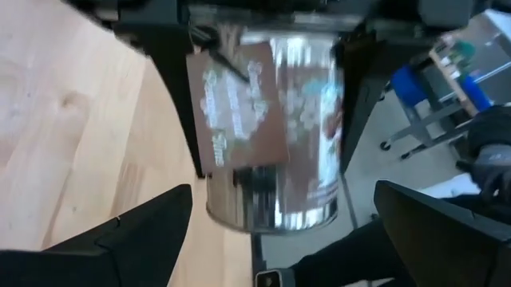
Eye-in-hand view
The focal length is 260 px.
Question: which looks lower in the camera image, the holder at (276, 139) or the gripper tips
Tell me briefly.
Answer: The gripper tips are lower in the camera image.

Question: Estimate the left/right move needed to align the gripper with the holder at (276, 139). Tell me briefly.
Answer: Approximately 2 millimeters to the left.

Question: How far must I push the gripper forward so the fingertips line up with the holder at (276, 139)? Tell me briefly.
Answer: Around 9 millimeters forward.

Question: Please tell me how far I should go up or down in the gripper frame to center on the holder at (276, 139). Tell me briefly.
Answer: Move 20 millimeters up.

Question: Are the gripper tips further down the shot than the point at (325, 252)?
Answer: No.

